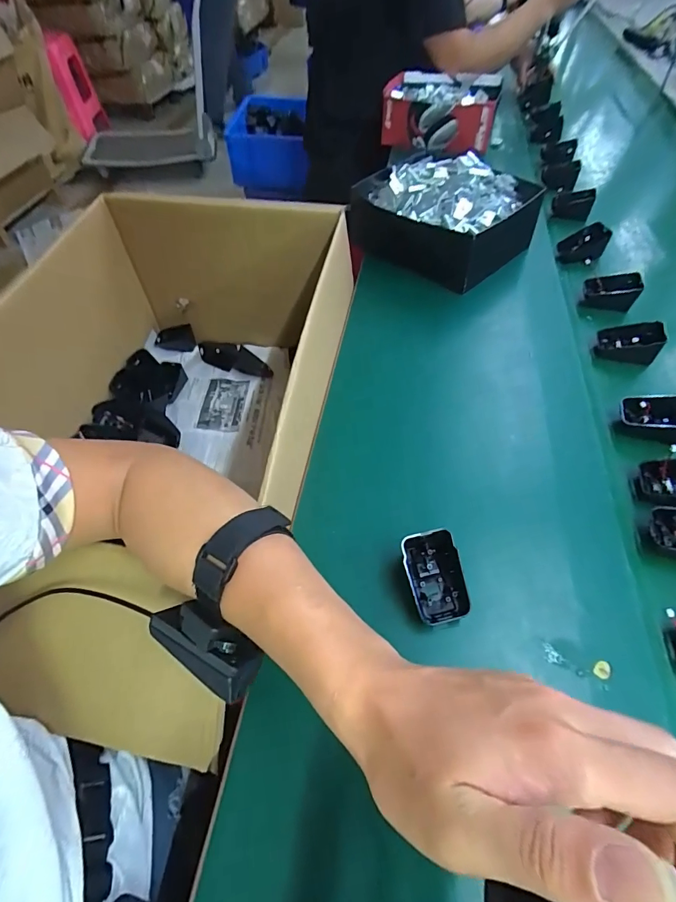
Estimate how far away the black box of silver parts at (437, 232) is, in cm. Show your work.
Edge pixels: (358, 183), (521, 254)
Physical size ~ 27.4 cm
Apparent size = sqrt((521 - 358)**2 + (254 - 183)**2) = 178 px
Focal length ~ 420 px
Depth = focal length * physical size / apparent size = 420 * 27.4 / 178 = 64.7 cm
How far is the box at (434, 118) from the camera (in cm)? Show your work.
Edge pixels: (381, 113), (496, 113)
Physical size ~ 26.0 cm
Apparent size = 496 - 381 = 115 px
Depth = focal length * physical size / apparent size = 420 * 26.0 / 115 = 95.0 cm
